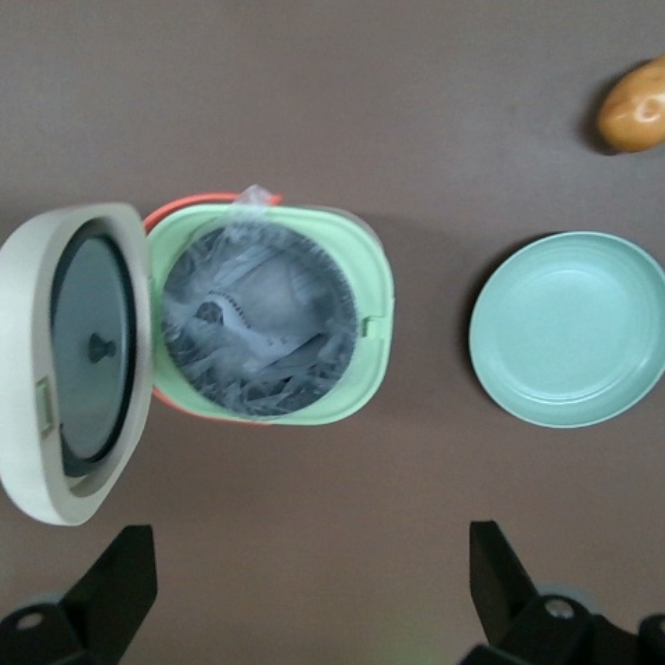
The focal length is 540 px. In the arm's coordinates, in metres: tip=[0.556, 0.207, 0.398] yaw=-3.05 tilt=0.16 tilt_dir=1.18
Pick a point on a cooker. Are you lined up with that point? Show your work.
Cooker: at (369, 291)
Spot straight below the gripper: (361, 324)
Offset right in the picture ~ 0.005 m
Offset up in the picture ~ 0.022 m
Picture right, in the arm's axes = (cos(yaw), sin(yaw)) = (cos(-3.05), sin(-3.05)) = (-0.996, -0.091)
Picture up, in the arm's axes = (-sin(yaw), cos(yaw)) = (0.091, -0.996)
Move = offset right * picture right + offset up * picture up = 0.005 * (-0.996, -0.091) + 0.022 * (0.091, -0.996) = (-0.003, -0.022) m
Goal = tip + move = (0.556, 0.207) + (-0.003, -0.022) = (0.553, 0.185) m
Distance to move = sqrt((-0.003)**2 + (-0.022)**2) = 0.022 m
Lined up (within 0.02 m)? 0.022 >= 0.02, so no
